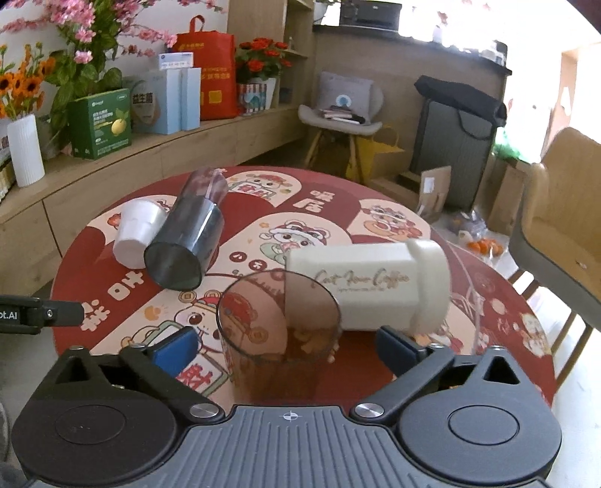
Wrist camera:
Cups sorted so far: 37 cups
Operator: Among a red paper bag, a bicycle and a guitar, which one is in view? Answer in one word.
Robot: Bag
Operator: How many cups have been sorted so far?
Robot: 37 cups
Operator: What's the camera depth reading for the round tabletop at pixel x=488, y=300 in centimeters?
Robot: 39.0 cm.
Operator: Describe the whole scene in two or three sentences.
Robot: A gripper faces a round table with a red cartoon-patterned cover, holding an upright translucent cup and several containers lying on their sides. Behind it is a wooden cabinet with flowers, boxes and a bag on top. Chairs and cardboard boxes stand around the room.
